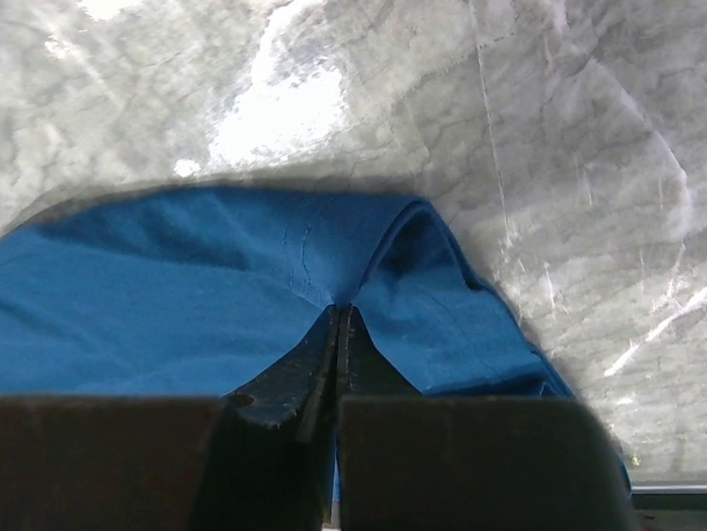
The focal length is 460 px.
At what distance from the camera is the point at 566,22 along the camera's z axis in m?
0.092

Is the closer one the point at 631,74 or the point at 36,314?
the point at 631,74

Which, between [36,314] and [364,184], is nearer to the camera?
[364,184]

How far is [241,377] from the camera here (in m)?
0.254

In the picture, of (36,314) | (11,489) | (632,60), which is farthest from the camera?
(36,314)

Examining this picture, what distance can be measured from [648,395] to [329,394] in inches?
7.02

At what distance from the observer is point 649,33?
9.1 centimetres

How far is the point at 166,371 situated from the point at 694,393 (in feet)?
0.869

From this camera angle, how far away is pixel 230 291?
0.618 ft

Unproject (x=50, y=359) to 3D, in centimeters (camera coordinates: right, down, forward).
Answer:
(-18.5, 5.8, 27.8)

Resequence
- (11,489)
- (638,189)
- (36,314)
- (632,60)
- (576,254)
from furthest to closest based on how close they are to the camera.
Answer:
(36,314), (576,254), (638,189), (632,60), (11,489)

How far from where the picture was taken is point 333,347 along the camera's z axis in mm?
107

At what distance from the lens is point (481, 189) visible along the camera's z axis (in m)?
0.127

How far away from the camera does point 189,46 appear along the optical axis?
0.356 ft

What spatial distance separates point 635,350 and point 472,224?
93 mm

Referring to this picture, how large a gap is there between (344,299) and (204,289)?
0.072 meters

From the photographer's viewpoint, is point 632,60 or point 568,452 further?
point 632,60

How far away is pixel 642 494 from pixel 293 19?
13.31 inches

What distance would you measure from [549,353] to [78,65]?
0.614 feet

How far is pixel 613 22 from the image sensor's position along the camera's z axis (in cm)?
9.0

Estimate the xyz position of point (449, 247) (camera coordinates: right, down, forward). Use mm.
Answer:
(31, -6, 147)

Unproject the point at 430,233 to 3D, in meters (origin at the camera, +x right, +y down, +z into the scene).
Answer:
(0.025, -0.010, 0.145)

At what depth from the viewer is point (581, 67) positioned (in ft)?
0.321
